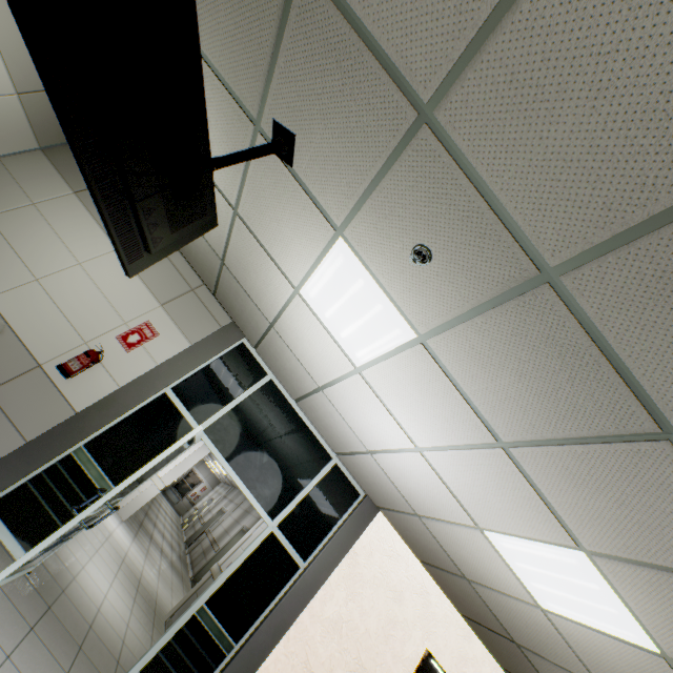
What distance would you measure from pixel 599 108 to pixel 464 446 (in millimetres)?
2403

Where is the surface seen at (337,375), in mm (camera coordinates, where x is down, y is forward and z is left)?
(437, 3727, -6)

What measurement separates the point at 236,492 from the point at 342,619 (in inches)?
615

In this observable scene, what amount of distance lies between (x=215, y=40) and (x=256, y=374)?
12.4 ft

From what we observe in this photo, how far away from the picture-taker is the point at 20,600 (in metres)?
3.02

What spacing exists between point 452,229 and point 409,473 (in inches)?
112

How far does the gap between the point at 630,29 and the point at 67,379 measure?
531 centimetres

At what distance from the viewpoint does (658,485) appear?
72.6 inches

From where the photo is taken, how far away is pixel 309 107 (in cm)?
210

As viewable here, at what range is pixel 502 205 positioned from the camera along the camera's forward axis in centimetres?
165

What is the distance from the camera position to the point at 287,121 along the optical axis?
7.50 feet

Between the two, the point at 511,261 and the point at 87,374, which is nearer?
the point at 511,261

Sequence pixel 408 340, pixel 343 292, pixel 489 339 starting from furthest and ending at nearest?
pixel 343 292, pixel 408 340, pixel 489 339

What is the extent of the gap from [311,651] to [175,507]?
24034 millimetres

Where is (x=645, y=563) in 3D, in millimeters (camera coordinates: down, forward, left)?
(1482, 2201, -2019)

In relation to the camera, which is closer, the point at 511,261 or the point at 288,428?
the point at 511,261

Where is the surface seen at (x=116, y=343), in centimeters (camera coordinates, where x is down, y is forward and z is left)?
(9, 436, 285)

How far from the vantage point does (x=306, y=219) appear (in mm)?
2684

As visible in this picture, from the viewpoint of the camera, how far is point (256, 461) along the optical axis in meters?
4.64

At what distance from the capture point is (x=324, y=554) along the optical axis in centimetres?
452

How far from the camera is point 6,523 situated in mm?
3451

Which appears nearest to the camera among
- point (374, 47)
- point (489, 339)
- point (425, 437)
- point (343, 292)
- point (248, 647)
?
point (374, 47)

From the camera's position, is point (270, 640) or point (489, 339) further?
point (270, 640)
